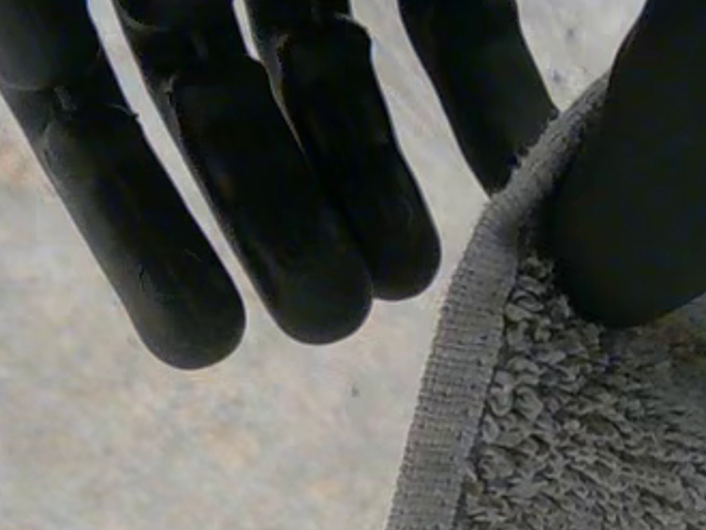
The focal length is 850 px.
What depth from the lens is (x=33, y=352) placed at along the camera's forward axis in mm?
639

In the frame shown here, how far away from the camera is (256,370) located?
2.214ft

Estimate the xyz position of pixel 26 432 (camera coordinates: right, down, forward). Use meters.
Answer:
(-0.244, 0.127, 0.641)

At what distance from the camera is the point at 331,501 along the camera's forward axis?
0.693m

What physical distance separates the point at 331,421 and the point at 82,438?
7.60 inches

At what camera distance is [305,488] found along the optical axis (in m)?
0.688

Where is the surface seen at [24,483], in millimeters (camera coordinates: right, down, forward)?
(-248, 167, 643)

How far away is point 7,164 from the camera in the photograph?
2.066 feet

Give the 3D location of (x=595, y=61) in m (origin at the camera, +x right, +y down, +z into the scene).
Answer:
(0.207, -0.173, 0.723)

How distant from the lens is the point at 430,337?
704 millimetres

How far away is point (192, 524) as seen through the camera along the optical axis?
67.0cm

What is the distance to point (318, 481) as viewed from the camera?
0.690 meters

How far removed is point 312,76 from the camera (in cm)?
14.3

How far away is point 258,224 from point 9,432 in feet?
1.890
